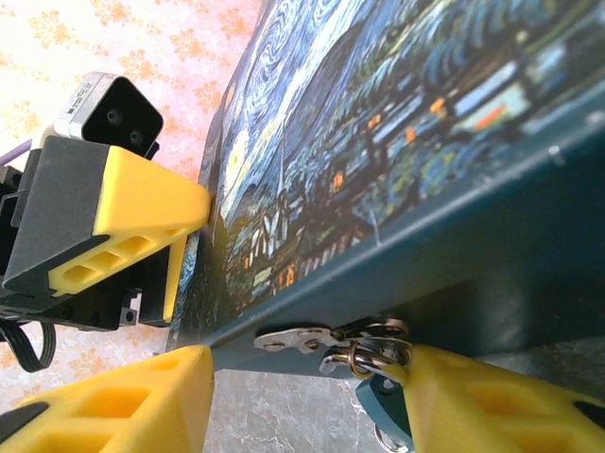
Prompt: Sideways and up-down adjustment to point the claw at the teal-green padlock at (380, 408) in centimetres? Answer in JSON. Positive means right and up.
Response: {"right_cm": 2.1, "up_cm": -2.1}

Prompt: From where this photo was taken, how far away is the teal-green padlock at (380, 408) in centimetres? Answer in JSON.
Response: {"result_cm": 10.5}

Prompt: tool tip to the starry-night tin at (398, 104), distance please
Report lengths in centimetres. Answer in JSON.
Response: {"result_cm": 6.9}

